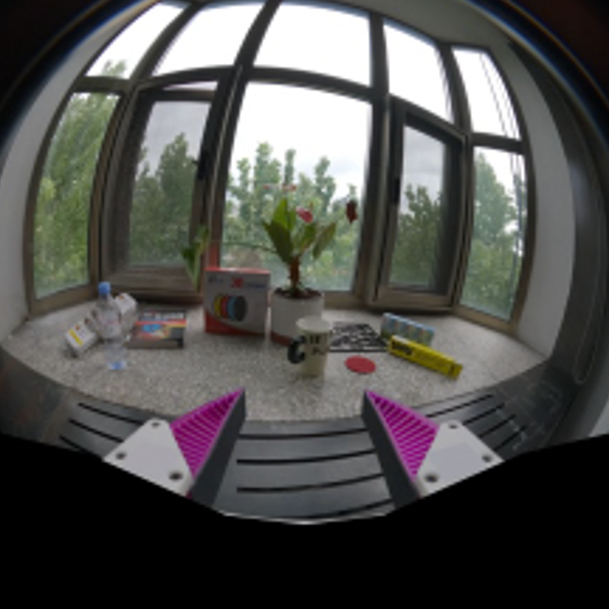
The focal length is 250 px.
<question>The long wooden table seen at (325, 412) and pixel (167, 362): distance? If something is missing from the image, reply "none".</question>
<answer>none</answer>
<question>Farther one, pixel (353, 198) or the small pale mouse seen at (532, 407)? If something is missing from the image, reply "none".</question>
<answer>none</answer>
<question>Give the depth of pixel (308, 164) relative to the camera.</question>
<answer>The camera is 98.2 cm from pixel (308, 164).</answer>
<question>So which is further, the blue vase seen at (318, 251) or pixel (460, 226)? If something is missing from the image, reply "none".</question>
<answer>none</answer>
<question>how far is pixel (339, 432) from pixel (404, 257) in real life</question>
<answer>Roughly 101.8 cm.</answer>
